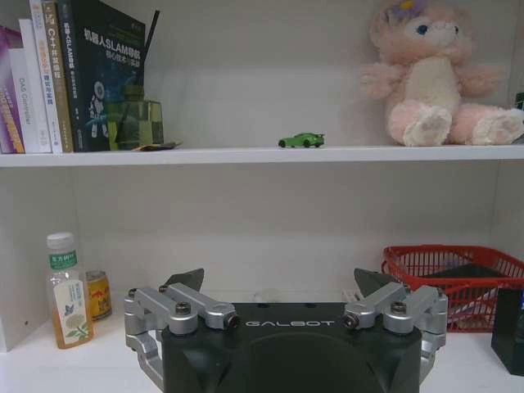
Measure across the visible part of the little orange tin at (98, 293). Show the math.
True size ≈ 9.6 cm
Endpoints: (96, 271), (101, 318)
Size in pixels = √((101 - 96)² + (318 - 271)²) = 47 px
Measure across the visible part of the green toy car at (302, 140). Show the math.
True size ≈ 7.8 cm
Endpoints: (279, 140), (324, 140)
Size in pixels = 324 - 279 = 45 px
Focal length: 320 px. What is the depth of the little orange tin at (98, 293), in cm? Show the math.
Distance from the camera = focal length × true size / size in pixels = 320 × 9.6 / 47 = 65.4 cm
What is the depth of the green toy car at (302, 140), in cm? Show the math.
Distance from the camera = focal length × true size / size in pixels = 320 × 7.8 / 45 = 55.5 cm
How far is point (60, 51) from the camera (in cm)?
50.9
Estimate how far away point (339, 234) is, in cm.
73.7
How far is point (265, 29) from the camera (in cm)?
65.7
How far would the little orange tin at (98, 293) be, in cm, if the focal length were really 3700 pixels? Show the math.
Distance from the camera = focal length × true size / size in pixels = 3700 × 9.6 / 47 = 755.7 cm
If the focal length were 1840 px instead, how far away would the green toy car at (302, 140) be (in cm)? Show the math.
Distance from the camera = focal length × true size / size in pixels = 1840 × 7.8 / 45 = 318.9 cm
